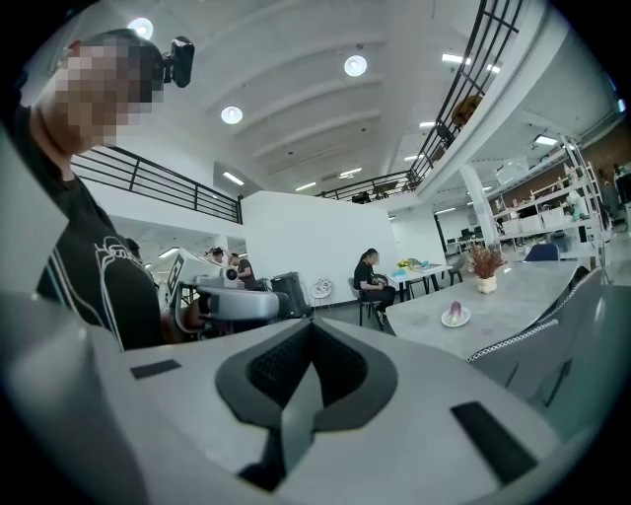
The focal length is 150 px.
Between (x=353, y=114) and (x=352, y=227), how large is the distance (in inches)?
179.11

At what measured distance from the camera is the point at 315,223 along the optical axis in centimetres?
378.0

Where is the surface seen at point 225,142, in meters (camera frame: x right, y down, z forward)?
(-3.150, -3.820, 4.144)

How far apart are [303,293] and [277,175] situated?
6180 mm

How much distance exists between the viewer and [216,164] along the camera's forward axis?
4171 mm

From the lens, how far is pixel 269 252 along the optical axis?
3.983m

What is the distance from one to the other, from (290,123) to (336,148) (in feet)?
7.769

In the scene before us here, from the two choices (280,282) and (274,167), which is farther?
(274,167)

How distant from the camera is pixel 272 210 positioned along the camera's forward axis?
13.579 feet

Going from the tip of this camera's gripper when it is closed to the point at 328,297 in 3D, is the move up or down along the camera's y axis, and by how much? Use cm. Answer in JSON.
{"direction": "down", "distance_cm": 107.4}

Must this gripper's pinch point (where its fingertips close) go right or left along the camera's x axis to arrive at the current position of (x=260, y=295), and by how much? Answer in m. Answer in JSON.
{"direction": "left", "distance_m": 0.041}

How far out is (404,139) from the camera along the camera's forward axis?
4758mm

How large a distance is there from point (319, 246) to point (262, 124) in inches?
188.63

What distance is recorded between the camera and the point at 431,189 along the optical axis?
11.918ft

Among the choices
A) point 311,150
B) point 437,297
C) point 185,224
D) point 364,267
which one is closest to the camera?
point 437,297

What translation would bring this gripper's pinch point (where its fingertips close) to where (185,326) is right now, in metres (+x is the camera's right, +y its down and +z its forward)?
(-0.150, 0.041, 0.030)

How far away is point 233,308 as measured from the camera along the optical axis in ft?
0.404

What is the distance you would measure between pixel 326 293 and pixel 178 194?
420.8 centimetres

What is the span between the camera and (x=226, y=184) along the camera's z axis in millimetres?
5743

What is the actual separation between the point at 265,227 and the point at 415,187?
5323 millimetres

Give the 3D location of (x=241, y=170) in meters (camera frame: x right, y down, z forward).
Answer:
(-2.839, -3.112, 5.056)

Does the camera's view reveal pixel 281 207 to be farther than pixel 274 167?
No

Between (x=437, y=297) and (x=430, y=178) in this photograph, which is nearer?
(x=437, y=297)

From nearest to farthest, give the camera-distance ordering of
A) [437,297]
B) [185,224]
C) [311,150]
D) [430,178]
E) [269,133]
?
[437,297] → [185,224] → [430,178] → [269,133] → [311,150]

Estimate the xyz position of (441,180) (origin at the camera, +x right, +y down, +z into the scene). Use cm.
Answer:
(334.6, -184.6, 300.2)

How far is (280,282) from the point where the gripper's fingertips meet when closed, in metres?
3.224

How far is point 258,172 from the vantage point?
6.098 meters
